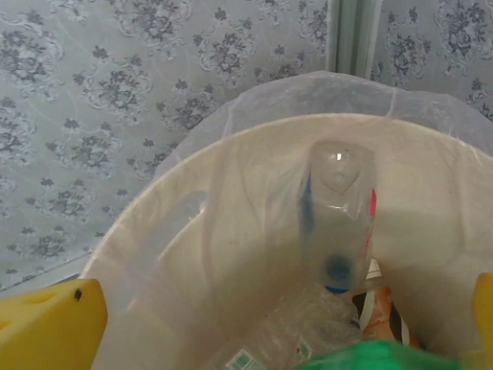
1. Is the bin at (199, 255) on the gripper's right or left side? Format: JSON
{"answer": "left"}
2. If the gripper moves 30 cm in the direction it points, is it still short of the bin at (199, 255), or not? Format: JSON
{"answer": false}
